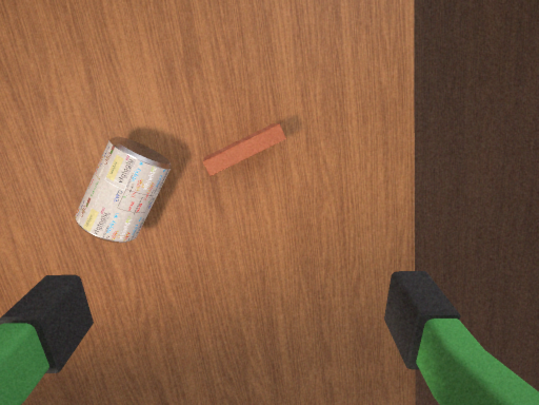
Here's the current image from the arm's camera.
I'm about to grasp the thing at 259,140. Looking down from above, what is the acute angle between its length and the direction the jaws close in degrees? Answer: 24°
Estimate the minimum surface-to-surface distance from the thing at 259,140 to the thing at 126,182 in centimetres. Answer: 4.0 centimetres
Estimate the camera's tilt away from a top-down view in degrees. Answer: 17°
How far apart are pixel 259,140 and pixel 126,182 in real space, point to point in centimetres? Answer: 15.9 centimetres
